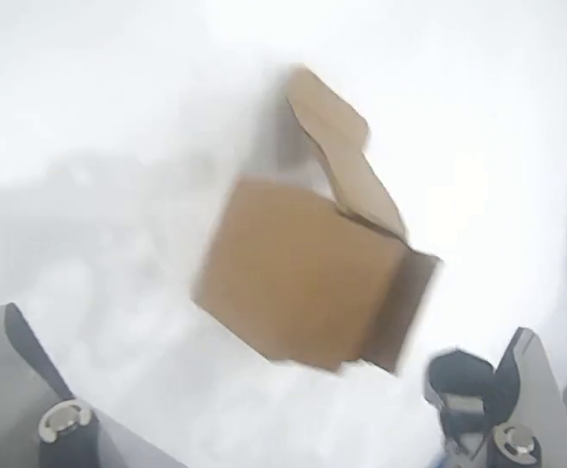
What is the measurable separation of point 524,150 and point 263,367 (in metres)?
0.38

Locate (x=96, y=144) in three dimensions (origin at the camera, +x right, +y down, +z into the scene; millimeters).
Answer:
(-87, -41, 204)

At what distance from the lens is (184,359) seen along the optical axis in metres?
0.26

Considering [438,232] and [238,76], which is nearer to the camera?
[238,76]

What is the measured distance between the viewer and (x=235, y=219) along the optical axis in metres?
0.24

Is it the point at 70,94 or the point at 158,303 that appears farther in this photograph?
the point at 158,303

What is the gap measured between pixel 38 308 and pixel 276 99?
17.2 centimetres

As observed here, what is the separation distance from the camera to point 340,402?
0.39m

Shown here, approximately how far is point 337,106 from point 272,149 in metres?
0.05

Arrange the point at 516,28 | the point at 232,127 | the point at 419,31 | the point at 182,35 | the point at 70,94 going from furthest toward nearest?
the point at 516,28
the point at 419,31
the point at 232,127
the point at 182,35
the point at 70,94

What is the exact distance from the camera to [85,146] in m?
0.20

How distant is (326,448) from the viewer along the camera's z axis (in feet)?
1.30

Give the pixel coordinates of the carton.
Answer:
[310,272]

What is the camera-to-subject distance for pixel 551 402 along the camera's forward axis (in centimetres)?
9.0

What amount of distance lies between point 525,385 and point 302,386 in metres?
0.27

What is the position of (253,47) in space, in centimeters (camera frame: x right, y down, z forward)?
(-1.6, -9.9, 24.2)

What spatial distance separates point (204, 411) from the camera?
0.934 ft

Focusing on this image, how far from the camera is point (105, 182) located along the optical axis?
0.21 metres
